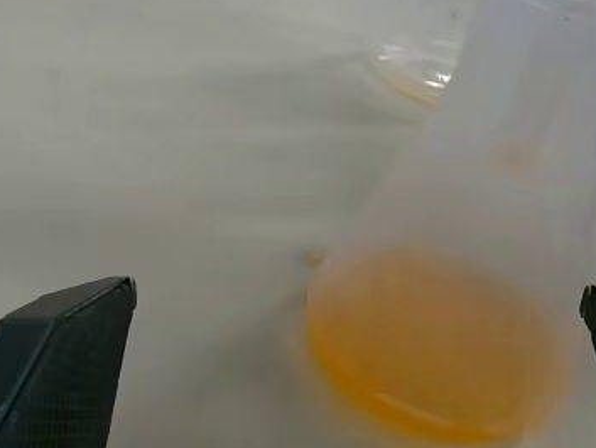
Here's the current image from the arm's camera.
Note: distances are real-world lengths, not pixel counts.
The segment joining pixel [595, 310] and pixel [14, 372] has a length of 8.1 cm.
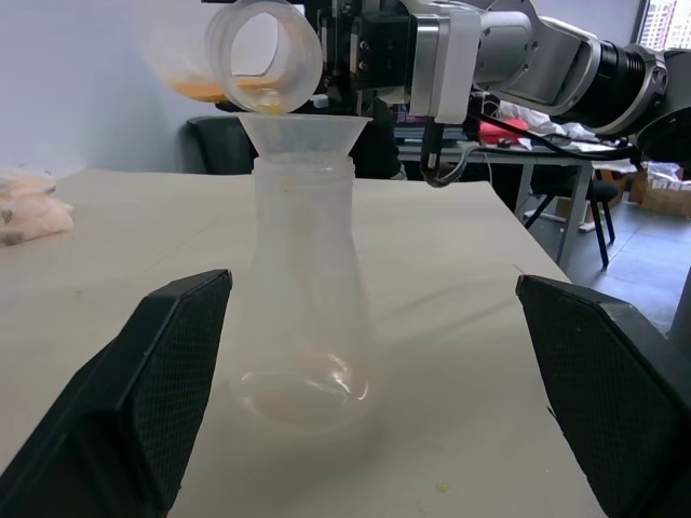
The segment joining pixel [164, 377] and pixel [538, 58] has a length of 28.8 cm.
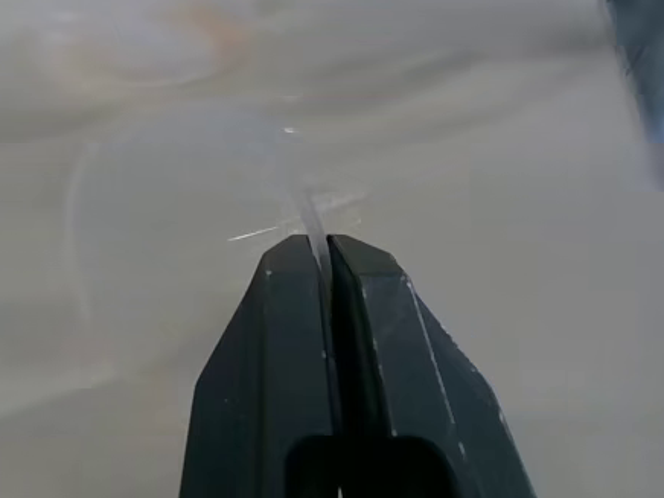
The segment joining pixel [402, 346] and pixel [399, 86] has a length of 20.9 cm.
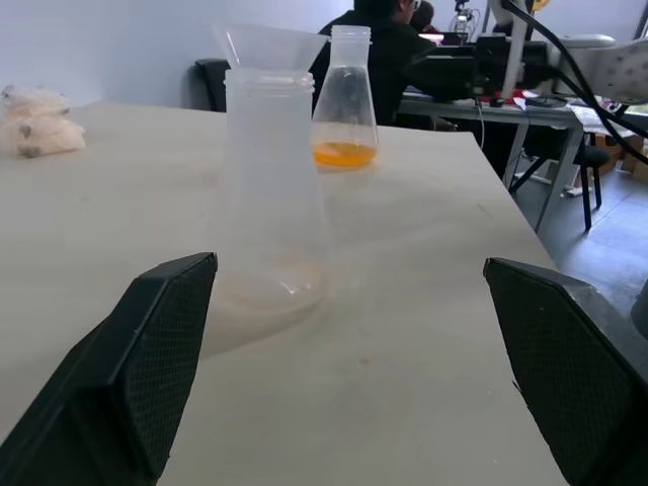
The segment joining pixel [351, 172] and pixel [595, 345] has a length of 44.6 cm.
